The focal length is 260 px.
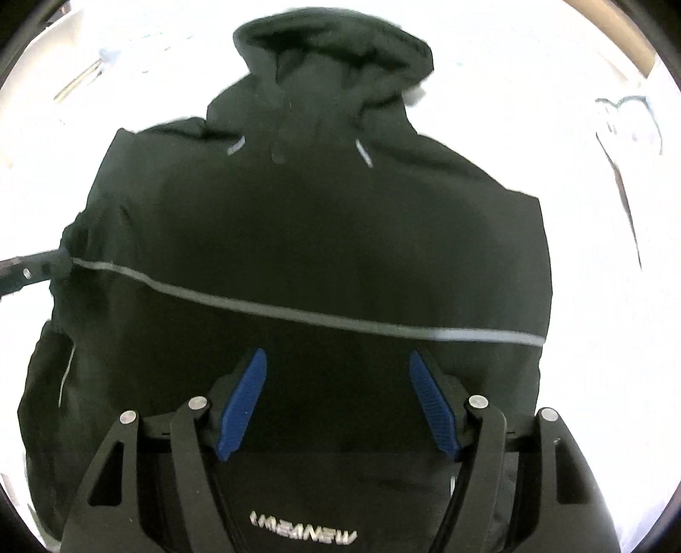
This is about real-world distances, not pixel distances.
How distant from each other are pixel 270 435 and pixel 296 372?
4.6cm

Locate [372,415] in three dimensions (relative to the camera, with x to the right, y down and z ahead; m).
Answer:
(0.023, 0.085, 0.151)

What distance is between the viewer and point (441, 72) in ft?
1.040

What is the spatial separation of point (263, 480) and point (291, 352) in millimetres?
93

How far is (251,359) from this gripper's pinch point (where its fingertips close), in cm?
4.7

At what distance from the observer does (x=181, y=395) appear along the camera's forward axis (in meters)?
0.149

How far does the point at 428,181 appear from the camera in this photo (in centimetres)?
21.6

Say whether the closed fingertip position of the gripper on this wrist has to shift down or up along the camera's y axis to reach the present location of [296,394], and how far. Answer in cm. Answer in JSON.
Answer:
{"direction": "down", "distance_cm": 3.4}

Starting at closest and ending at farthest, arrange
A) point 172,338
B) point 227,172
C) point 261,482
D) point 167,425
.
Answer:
1. point 167,425
2. point 261,482
3. point 172,338
4. point 227,172

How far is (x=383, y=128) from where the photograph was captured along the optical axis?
0.762 ft

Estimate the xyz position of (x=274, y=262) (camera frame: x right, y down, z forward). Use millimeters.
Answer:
(-45, -14, 186)

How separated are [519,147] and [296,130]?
0.982 ft

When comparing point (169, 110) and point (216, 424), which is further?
point (169, 110)

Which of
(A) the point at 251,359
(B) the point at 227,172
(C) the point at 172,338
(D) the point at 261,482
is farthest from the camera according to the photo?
(B) the point at 227,172

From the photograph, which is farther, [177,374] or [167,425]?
[177,374]

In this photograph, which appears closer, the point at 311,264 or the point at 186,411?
the point at 186,411

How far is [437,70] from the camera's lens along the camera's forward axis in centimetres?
31.8

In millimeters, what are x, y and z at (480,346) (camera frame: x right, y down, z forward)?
(104, 47, 167)

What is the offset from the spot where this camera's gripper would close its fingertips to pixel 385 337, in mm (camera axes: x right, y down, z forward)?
(31, 0, 41)

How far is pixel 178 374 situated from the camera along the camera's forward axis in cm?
15.5

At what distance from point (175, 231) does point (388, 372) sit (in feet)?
0.670

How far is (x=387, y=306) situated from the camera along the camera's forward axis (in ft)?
0.581

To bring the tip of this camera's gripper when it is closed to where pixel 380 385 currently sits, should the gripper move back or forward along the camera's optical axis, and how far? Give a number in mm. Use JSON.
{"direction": "forward", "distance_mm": 29}

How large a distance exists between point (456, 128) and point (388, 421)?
12.97 inches

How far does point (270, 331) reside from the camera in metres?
0.169

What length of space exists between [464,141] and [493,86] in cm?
23.7

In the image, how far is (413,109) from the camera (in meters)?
0.275
